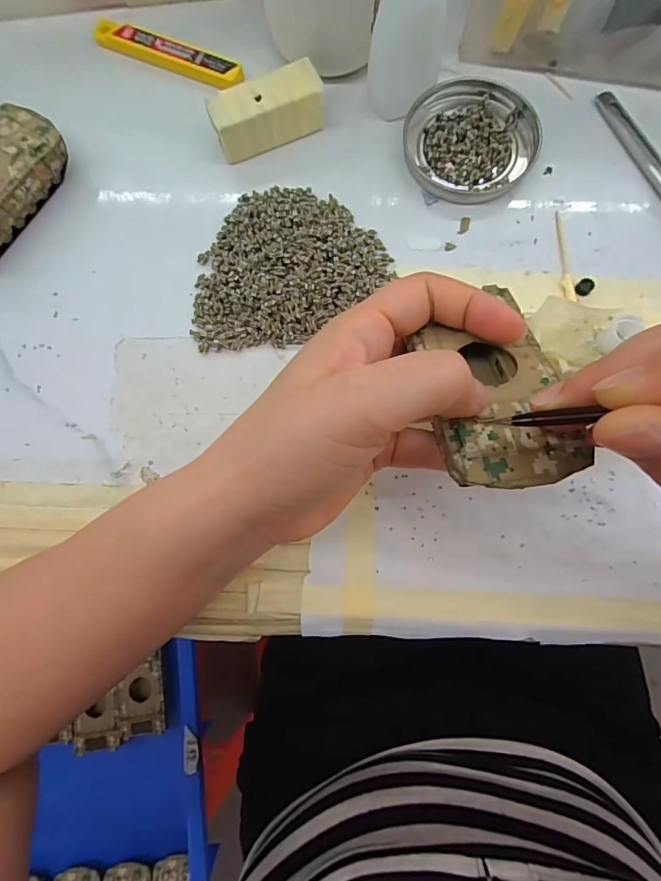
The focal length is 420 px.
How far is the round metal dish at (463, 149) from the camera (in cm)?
25.5
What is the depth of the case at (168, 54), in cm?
26.9
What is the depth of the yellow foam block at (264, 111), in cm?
25.2
